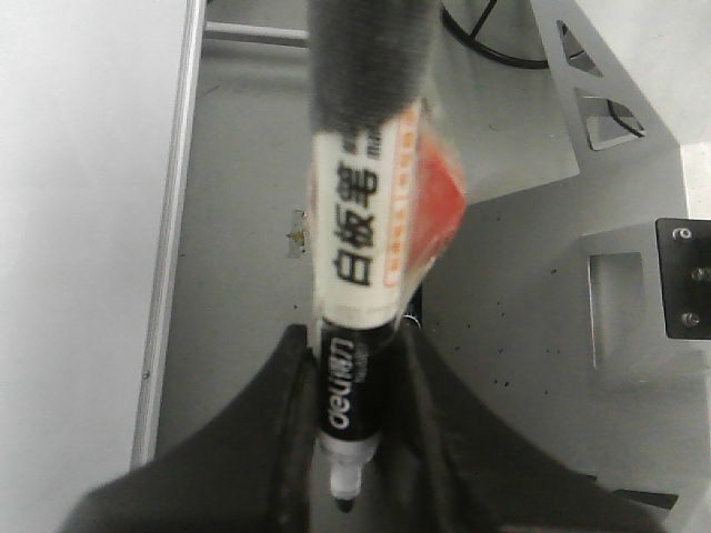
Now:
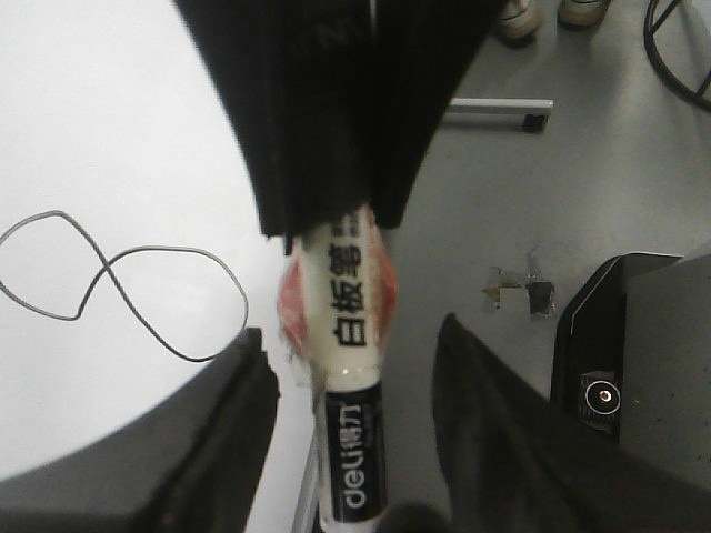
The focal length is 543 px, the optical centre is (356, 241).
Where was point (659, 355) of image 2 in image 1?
[456, 290]
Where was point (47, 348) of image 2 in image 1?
out of view
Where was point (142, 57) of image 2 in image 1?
out of view
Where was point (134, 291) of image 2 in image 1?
out of view
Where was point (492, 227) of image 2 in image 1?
[292, 167]
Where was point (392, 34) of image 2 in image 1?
moved
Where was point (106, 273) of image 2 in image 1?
out of view
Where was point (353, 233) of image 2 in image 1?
moved
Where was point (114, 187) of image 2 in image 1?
out of view
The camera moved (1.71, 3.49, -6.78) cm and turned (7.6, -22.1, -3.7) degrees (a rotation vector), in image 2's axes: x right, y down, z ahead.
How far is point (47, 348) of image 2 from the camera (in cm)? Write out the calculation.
Same point in image 1: out of view, so can't triangulate
Depth by eye ≈ 30.7 cm
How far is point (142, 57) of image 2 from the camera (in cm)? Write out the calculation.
Same point in image 1: out of view, so can't triangulate
Depth by eye ≈ 35.5 cm
